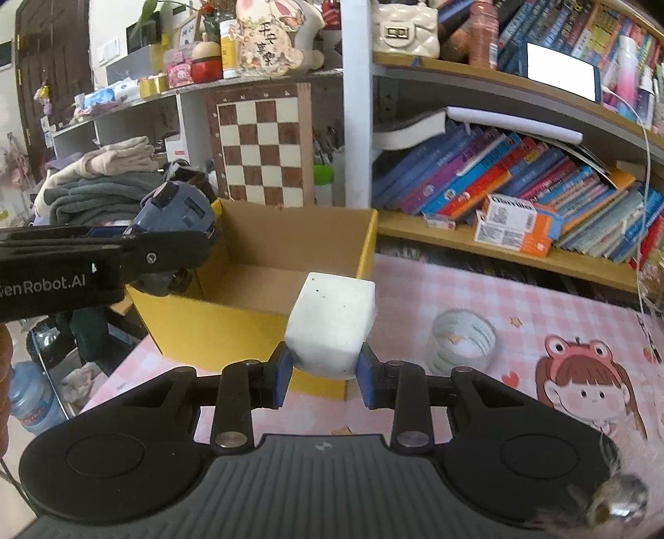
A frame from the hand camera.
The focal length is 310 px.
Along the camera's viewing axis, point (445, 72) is 378 mm out.
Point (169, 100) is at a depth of 821 mm.
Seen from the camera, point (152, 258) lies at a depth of 121 mm.
